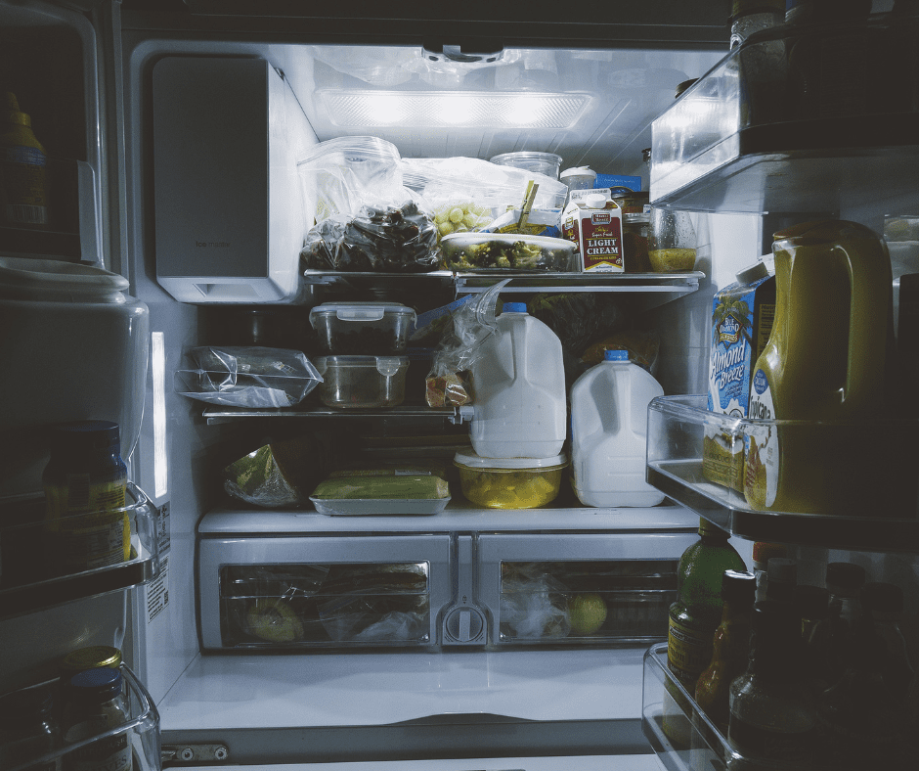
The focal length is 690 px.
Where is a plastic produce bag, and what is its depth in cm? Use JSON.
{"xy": [474, 190], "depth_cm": 124.8}
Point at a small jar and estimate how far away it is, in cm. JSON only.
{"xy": [85, 497], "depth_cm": 62.0}
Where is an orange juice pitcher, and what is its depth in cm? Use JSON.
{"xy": [820, 370], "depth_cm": 60.6}
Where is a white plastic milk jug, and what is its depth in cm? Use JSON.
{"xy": [612, 432], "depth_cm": 118.3}
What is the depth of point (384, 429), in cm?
141.5
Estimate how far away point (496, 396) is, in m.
1.172
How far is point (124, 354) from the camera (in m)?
0.716
